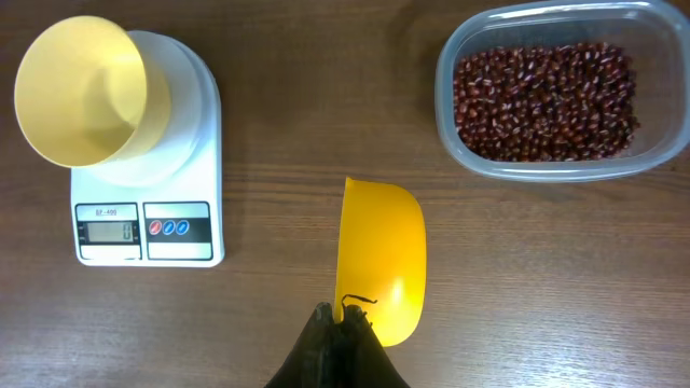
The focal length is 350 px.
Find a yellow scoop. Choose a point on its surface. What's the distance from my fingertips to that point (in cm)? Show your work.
Where the fingertips would meet: pixel (341, 322), depth ~ 9.5 cm
Yellow scoop: pixel (382, 248), depth ~ 11.3 cm
Ahead = object depth - fingertip depth = 11.3 - 9.5 = 1.8 cm
Right of the fingertips ~ 1.3 cm
Down from the fingertips ~ -1.7 cm
Straight-line distance = sqrt(ahead**2 + right**2 + down**2) = sqrt(1.8**2 + 1.3**2 + (-1.7)**2) = 2.8 cm
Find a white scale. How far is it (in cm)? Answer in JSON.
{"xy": [147, 198], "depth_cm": 32.9}
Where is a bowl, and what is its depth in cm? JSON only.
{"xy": [643, 26], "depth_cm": 23.7}
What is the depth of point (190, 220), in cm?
32.5
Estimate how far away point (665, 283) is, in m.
0.286
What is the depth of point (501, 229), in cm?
30.5
